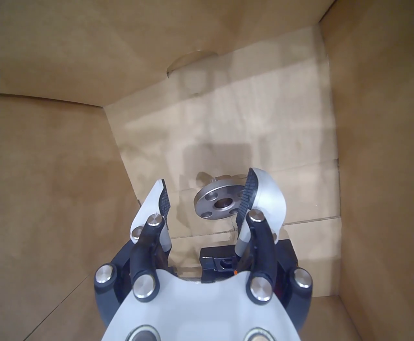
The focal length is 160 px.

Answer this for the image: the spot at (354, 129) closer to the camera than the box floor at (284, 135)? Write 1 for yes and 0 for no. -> 1
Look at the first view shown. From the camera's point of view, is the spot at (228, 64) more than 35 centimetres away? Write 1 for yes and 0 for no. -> 0
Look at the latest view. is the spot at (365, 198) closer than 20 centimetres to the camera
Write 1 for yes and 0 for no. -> 1
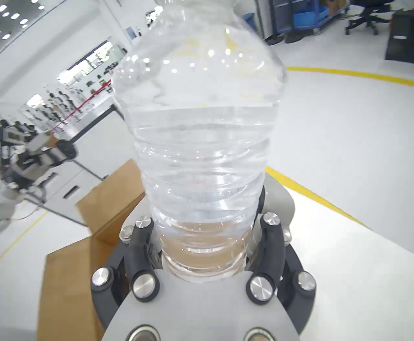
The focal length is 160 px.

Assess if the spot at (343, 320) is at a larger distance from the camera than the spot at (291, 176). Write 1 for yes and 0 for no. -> 0
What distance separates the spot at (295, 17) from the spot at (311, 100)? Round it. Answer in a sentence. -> The segment joining the spot at (295, 17) and the spot at (311, 100) has a length of 215 centimetres.
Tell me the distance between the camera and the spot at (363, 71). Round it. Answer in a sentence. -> The camera is separated from the spot at (363, 71) by 148 centimetres.
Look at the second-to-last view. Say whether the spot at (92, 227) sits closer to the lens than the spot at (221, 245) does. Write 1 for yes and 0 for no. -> 1
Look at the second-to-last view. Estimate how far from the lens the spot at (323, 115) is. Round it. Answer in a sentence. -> The spot at (323, 115) sits 14 centimetres from the camera.
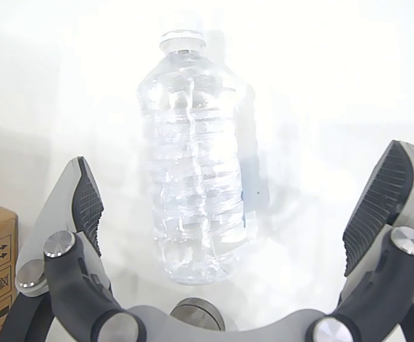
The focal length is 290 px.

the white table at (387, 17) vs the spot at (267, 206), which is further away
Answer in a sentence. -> From the camera's viewpoint, the farther of the white table at (387, 17) and the spot at (267, 206) is the spot at (267, 206).
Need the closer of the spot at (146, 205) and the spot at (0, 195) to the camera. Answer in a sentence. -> The nearer to the camera, of the spot at (146, 205) and the spot at (0, 195), is the spot at (146, 205).
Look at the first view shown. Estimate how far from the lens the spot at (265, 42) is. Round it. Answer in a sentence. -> The spot at (265, 42) is at a depth of 13 centimetres.
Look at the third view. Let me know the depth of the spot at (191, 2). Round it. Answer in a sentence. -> The spot at (191, 2) is at a depth of 22 centimetres.
